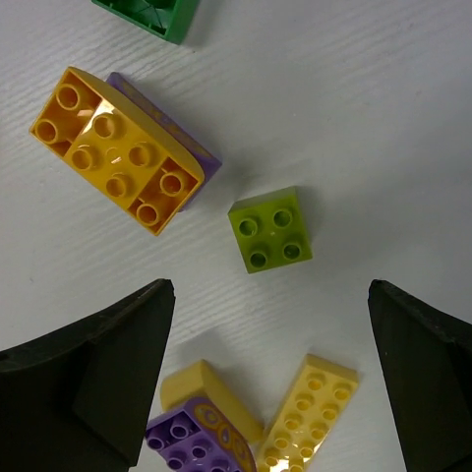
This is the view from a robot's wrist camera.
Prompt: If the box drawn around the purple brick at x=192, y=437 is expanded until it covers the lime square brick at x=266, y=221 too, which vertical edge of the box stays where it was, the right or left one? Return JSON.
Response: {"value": "left"}

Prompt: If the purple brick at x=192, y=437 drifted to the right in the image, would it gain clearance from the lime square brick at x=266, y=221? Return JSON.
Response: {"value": "no"}

